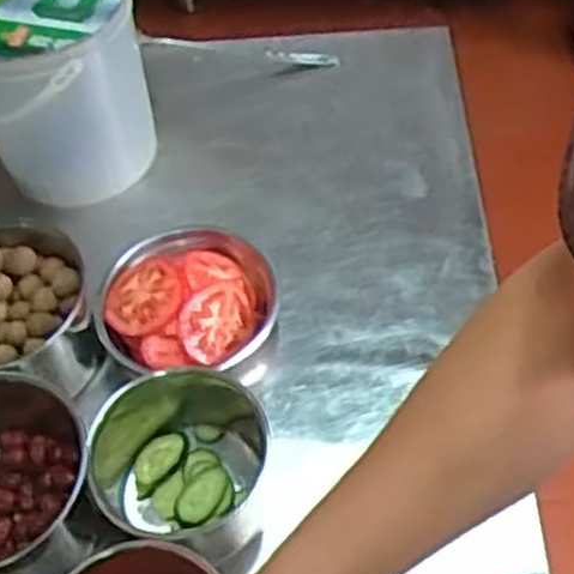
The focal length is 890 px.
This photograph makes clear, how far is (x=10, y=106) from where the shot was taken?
0.79 meters

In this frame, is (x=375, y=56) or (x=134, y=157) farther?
(x=375, y=56)

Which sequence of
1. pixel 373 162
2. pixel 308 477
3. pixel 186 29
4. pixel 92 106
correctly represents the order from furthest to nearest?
pixel 186 29 → pixel 373 162 → pixel 92 106 → pixel 308 477

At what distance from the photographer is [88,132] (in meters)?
0.84

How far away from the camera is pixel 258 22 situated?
204.0 centimetres

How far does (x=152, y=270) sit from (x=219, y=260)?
0.06 metres

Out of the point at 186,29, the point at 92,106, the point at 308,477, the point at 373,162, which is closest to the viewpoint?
the point at 308,477

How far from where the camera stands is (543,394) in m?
0.46

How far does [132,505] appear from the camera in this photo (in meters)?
0.73

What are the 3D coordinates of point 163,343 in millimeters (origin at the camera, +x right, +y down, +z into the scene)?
(-105, 48, 753)

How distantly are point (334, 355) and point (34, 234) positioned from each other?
0.29 metres

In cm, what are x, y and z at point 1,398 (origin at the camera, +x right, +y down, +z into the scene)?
(-23.4, 9.2, 72.7)

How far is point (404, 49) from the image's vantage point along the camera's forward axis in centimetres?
100.1

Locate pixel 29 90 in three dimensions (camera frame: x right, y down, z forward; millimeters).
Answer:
(-228, -174, 777)

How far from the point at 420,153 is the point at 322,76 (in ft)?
0.51

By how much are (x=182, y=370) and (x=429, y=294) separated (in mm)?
260

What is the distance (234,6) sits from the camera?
1.99 meters

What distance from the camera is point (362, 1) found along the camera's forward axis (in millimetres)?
2088

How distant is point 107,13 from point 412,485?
0.52 metres

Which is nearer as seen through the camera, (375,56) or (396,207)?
(396,207)

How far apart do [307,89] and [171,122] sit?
0.16m

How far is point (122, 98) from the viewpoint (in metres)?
0.85
